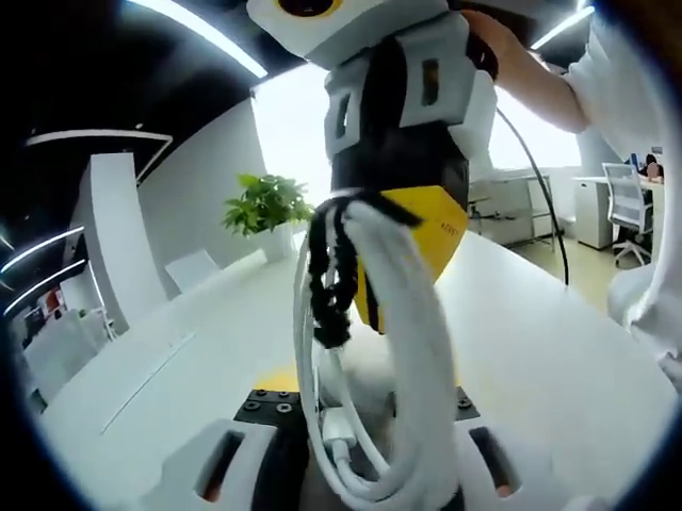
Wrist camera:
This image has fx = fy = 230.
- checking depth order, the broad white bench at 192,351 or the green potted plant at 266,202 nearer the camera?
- the broad white bench
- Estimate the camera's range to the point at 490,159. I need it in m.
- 1.9 m
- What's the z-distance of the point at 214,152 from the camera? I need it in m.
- 2.1 m
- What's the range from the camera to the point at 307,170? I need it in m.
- 2.2 m
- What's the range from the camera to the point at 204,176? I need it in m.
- 2.2 m
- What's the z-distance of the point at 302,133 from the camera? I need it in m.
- 2.1 m
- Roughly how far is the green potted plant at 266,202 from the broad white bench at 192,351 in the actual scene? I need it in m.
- 0.6 m
